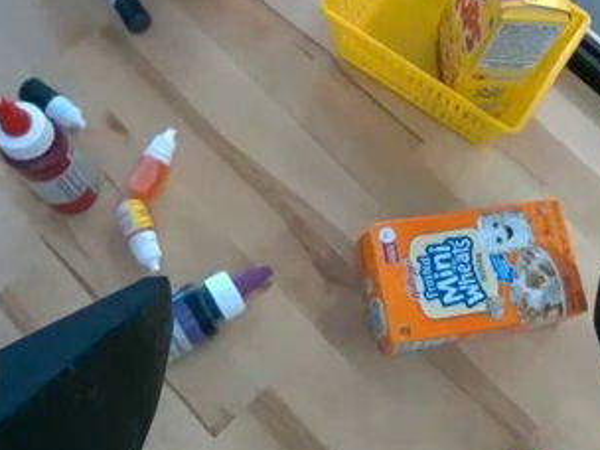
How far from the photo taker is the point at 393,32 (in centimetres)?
46.6

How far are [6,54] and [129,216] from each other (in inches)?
6.35

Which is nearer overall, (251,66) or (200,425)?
(200,425)

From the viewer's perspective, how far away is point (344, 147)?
44.2 cm

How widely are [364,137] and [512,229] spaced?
0.123 metres

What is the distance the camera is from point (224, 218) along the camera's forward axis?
42.4 centimetres

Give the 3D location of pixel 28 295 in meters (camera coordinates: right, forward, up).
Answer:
(-0.165, 0.406, -0.042)

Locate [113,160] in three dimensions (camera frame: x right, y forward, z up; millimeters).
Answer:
(-123, 434, 43)

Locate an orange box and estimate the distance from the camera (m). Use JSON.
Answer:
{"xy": [472, 275], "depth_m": 0.373}

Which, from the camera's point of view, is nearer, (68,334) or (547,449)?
(68,334)

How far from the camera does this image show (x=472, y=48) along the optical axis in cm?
38.0

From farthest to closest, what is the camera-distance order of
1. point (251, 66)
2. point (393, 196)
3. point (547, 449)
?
point (251, 66) > point (393, 196) > point (547, 449)

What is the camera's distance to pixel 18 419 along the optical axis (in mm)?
66

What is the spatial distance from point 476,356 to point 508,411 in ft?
0.123

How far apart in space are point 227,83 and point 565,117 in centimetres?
24.5

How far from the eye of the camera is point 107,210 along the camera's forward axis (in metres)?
0.424

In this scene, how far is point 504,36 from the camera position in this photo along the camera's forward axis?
35.0 cm

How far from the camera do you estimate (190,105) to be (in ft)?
1.473
